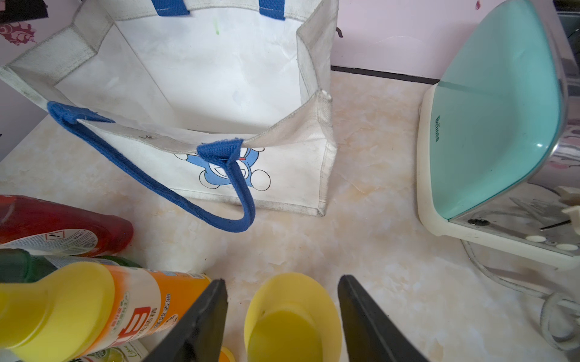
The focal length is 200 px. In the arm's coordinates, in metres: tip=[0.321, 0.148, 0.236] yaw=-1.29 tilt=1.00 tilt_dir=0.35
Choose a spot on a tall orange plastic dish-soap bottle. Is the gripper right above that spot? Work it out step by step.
Tall orange plastic dish-soap bottle: pixel (93, 306)
Spot straight below the gripper: (299, 299)
Error right in the image ≈ -0.122 m
Error up in the image ≈ -0.008 m
Image right, in the arm's axes = (cos(yaw), sin(yaw)) = (cos(-1.29), sin(-1.29)) = (0.277, -0.961)
Image up, in the arm's axes = (-sin(yaw), cos(yaw)) = (0.961, 0.277)
Move = error right · image right + error up · image up = -0.122 · (0.277, -0.961) + (-0.008) · (0.961, 0.277) = (-0.041, 0.115) m
New position = tip + move = (0.321, 0.148) + (-0.041, 0.115) = (0.280, 0.263) m
Distance to move = √((-0.041)² + 0.115²) = 0.122 m
Lined up (within 0.02 m)? 0.122 ≥ 0.02, so no
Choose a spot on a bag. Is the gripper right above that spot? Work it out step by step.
Bag: pixel (188, 83)
Spot straight below the gripper: (299, 299)
Error right in the image ≈ -0.180 m
Error up in the image ≈ 0.300 m
Image right, in the arm's axes = (cos(yaw), sin(yaw)) = (cos(-1.29), sin(-1.29)) = (0.277, -0.961)
Image up, in the arm's axes = (-sin(yaw), cos(yaw)) = (0.961, 0.277)
Move = error right · image right + error up · image up = -0.180 · (0.277, -0.961) + 0.300 · (0.961, 0.277) = (0.238, 0.256) m
New position = tip + move = (0.321, 0.148) + (0.238, 0.256) = (0.559, 0.404) m
Distance to move = √(0.238² + 0.256²) = 0.350 m
Lined up (within 0.02 m)? 0.350 ≥ 0.02, so no
